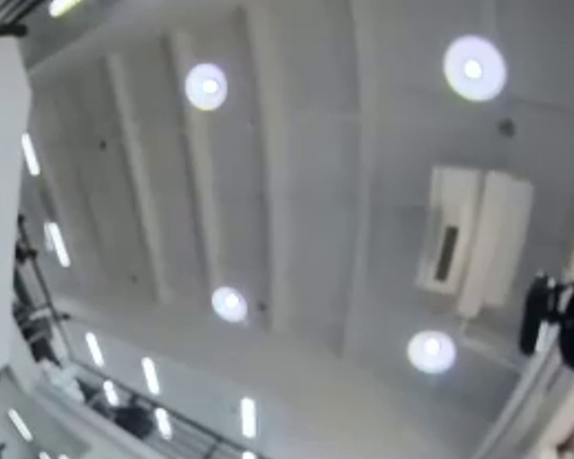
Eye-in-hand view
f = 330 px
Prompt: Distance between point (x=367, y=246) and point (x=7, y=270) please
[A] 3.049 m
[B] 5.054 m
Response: B

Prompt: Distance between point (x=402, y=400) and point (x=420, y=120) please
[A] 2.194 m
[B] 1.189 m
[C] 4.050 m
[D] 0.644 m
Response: C

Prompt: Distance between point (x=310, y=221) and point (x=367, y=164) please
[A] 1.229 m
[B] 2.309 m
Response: A

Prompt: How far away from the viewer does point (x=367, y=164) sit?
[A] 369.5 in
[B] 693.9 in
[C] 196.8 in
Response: C

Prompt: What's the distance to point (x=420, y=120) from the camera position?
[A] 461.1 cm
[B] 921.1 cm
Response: A

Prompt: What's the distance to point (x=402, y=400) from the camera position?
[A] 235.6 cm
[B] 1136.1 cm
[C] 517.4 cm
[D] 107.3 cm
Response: C

